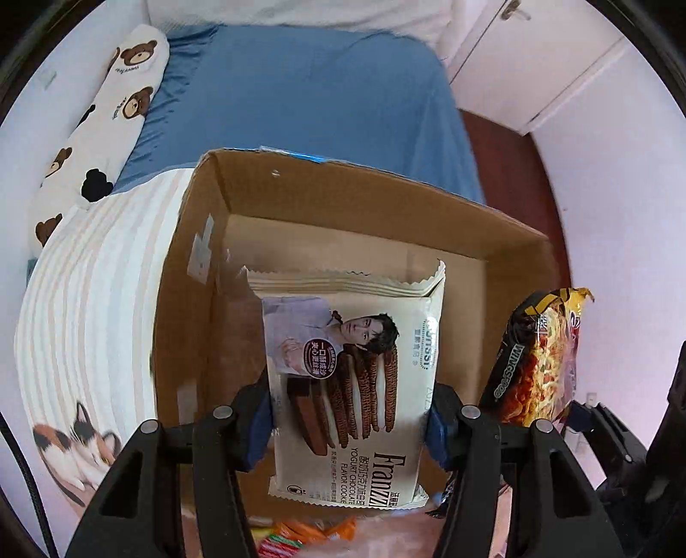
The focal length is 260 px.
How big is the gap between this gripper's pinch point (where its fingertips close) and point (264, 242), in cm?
11.7

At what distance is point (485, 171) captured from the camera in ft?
4.20

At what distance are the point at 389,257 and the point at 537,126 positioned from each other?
219.3cm

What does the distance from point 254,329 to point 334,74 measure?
92.7cm

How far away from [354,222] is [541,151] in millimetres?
2200

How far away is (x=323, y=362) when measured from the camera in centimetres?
8.7

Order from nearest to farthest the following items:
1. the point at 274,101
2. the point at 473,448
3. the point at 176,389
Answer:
the point at 473,448, the point at 176,389, the point at 274,101

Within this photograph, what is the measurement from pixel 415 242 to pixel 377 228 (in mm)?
42

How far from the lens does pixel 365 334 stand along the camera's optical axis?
0.09 m

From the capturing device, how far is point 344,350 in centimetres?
8.6

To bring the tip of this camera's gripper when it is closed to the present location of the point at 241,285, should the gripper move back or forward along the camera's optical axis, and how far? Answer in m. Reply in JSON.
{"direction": "forward", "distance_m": 0.064}

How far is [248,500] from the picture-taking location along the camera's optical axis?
16.2 cm

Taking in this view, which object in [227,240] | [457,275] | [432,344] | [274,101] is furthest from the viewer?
[274,101]

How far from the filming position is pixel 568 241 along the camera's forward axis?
4.317 ft

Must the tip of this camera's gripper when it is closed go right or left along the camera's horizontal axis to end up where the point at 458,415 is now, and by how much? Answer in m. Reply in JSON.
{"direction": "right", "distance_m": 0.039}

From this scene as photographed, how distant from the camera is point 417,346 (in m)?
0.08

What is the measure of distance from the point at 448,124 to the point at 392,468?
932mm

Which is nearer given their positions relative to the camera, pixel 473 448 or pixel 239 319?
pixel 473 448

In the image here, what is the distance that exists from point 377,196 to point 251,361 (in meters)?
0.15

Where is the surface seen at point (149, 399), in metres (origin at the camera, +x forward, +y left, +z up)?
(0.169, 0.171, -0.097)

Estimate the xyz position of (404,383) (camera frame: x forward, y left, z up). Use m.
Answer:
(0.084, -0.021, -0.032)

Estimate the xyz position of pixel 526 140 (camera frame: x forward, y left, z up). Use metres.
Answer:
(1.454, -1.437, 1.174)

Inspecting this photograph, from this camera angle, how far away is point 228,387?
0.610 ft

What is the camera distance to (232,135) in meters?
0.62

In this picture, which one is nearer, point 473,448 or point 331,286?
point 473,448

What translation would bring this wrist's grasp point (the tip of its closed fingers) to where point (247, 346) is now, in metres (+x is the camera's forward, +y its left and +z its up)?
(0.061, 0.075, -0.010)

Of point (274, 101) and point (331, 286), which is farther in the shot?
point (274, 101)
